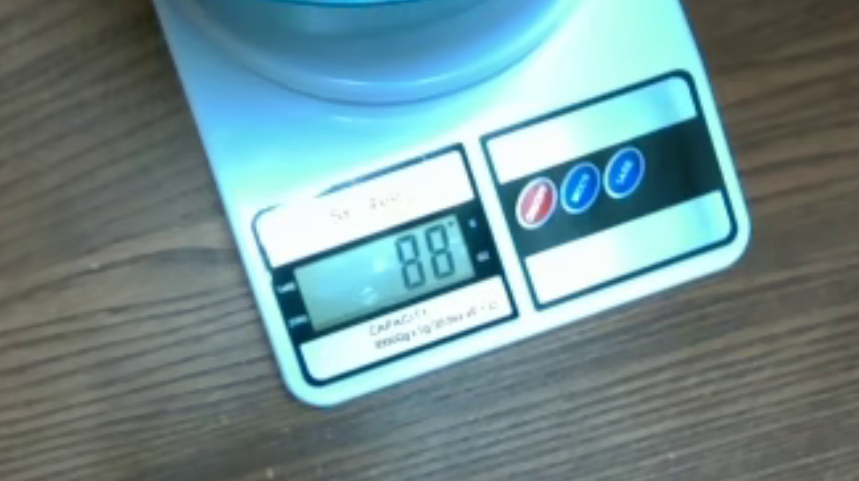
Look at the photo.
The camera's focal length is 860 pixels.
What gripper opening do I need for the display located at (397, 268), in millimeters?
I'd say 20 mm.
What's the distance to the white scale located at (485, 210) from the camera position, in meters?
It's 0.261 m away.
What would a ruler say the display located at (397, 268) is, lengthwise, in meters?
Looks like 0.050 m.
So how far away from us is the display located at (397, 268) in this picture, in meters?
I'd say 0.261 m.
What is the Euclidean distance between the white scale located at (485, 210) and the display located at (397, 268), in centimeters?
Just about 3.2 cm.
